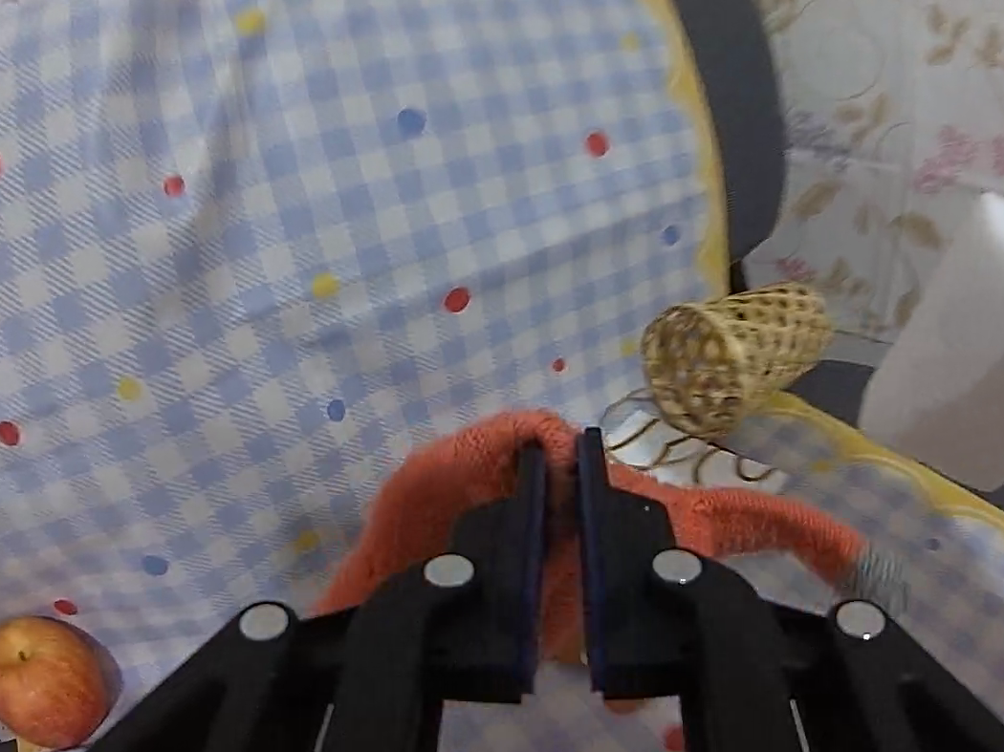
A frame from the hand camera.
[request] teleop here, will the woven bamboo basket seen at (715,361) fit between the pads at 150mm open? True or false?
[reply] True.
[request] Say the depth of the woven bamboo basket seen at (715,361). A rough figure will do.
[reply] 353mm.
